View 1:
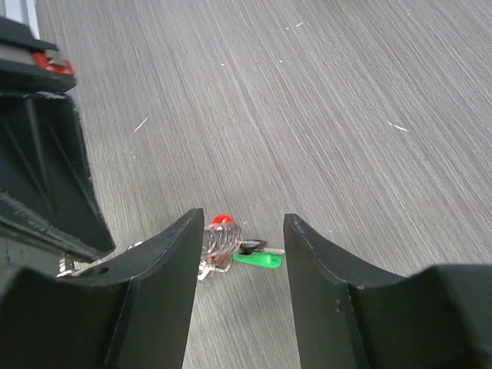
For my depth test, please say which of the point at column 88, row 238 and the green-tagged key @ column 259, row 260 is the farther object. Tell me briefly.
It would be the green-tagged key @ column 259, row 260.
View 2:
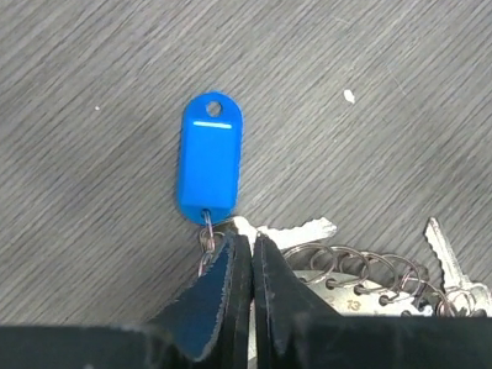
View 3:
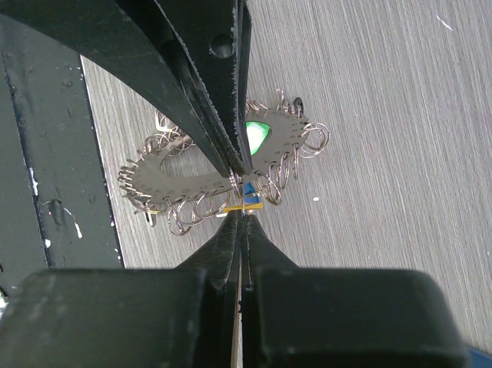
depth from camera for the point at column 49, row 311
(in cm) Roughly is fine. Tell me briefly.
Around 3 cm.
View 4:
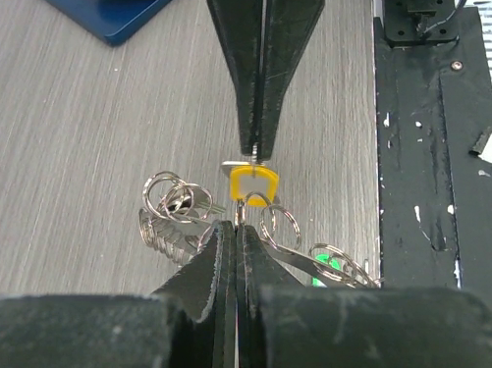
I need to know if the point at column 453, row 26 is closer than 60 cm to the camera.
Yes.
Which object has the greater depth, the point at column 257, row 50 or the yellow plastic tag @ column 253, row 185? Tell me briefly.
The yellow plastic tag @ column 253, row 185 is further.
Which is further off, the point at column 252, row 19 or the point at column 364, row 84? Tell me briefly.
I think the point at column 364, row 84.
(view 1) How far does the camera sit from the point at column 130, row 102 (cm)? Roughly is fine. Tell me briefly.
Roughly 36 cm.
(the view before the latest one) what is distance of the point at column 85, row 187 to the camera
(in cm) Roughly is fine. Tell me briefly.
Maybe 27 cm.
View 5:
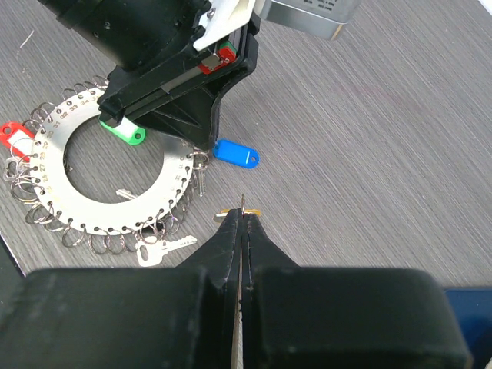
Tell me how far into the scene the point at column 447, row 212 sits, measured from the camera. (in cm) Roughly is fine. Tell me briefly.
35 cm or so.
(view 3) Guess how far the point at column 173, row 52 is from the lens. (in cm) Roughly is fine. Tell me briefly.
I'd say 9 cm.
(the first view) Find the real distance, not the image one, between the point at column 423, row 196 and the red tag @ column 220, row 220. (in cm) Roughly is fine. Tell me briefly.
roughly 21 cm
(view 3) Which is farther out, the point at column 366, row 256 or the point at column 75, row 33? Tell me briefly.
The point at column 366, row 256 is the more distant one.
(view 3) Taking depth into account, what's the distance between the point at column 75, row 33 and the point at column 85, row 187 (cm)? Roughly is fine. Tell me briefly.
They're about 22 cm apart.
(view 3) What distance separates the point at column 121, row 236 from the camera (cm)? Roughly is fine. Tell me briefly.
Depth: 27 cm.
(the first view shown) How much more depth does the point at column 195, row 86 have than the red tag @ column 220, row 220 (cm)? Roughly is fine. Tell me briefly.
My estimate is 7 cm.
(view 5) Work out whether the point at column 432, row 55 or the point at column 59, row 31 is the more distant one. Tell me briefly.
Probably the point at column 432, row 55.
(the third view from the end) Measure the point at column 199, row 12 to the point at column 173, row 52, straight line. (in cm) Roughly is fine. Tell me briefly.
About 2 cm, straight-line.
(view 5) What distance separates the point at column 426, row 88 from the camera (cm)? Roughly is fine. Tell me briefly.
Approximately 39 cm.
